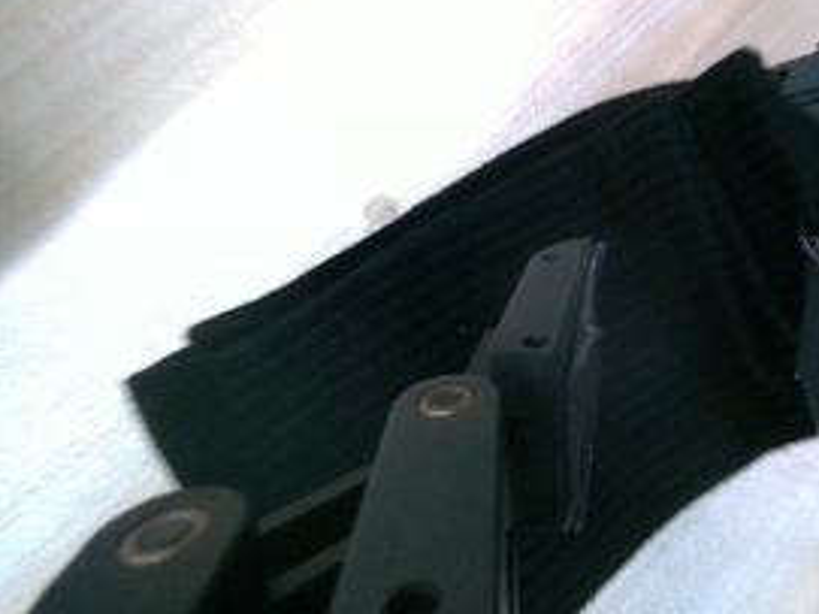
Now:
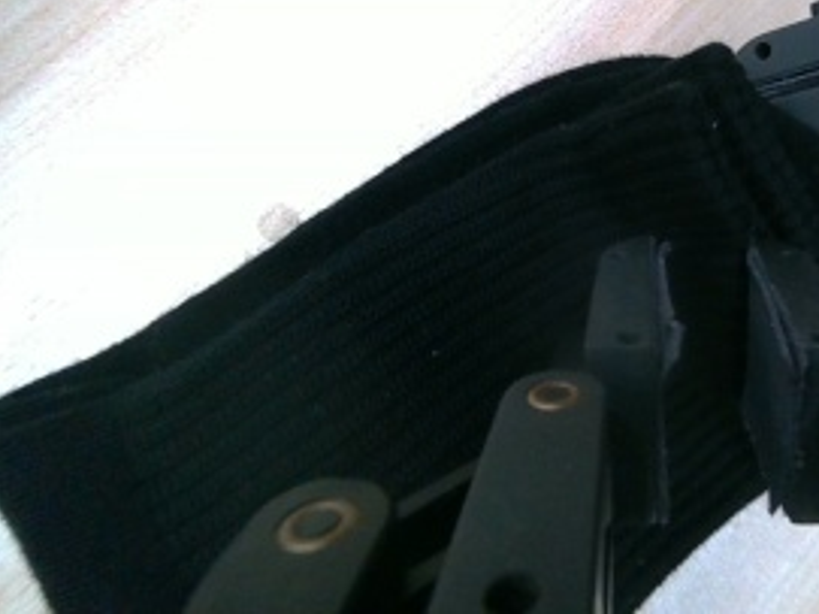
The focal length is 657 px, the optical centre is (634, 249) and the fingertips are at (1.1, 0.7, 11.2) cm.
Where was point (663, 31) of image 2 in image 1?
[689, 66]
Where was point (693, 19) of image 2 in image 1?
[714, 56]
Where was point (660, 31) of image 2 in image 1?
[686, 66]
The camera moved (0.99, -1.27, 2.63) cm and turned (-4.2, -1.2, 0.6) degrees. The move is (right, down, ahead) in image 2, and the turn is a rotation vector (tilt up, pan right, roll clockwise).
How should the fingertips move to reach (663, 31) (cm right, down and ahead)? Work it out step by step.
In image 1: (689, 66)
Lens distortion: small
Corrected for the turn = (689, 66) rotated by (4.2, 1.2, -0.6) degrees = (702, 12)
Disparity in x = 702 - 663 = 39 px
Pixels from centre = 702 - 634 = 68 px
Depth = (focal length × move right - pixels from centre × move ahead) / disparity = (657 × 0.99 - 68 × 2.63) / 39 = (650.43 - 178.84) / 39 = 471.59 / 39 = 12.1 cm
Right of the camera = (x - centre x) × depth / focal length = (663 - 634) × 12.1 / 657 = 0.5 cm
Down from the camera = (y - centre y) × depth / focal length = (31 - 249) × 12.1 / 657 = -4.0 cm
Offset = (right, down, depth) - fingertips = (0.5, -4.0, 12.1) - (1.1, 0.7, 11.2) = (-0.6, -4.7, 0.9) cm
Between the fingers? no
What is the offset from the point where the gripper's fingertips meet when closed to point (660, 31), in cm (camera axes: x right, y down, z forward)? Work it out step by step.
In image 1: (686, 66)
Lens distortion: small
Corrected for the turn = (686, 66) rotated by (4.2, 1.2, -0.6) degrees = (699, 12)
Disparity in x = 699 - 660 = 39 px
Pixels from centre = 699 - 634 = 65 px
Depth = (focal length × move right - pixels from centre × move ahead) / disparity = (657 × 0.99 - 65 × 2.63) / 39 = (650.43 - 170.95) / 39 = 479.48 / 39 = 12.3 cm
Right of the camera = (x - centre x) × depth / focal length = (660 - 634) × 12.3 / 657 = 0.5 cm
Down from the camera = (y - centre y) × depth / focal length = (31 - 249) × 12.3 / 657 = -4.1 cm
Offset = (right, down, depth) - fingertips = (0.5, -4.1, 12.3) - (1.1, 0.7, 11.2) = (-0.6, -4.8, 1.1) cm
Between the fingers? no
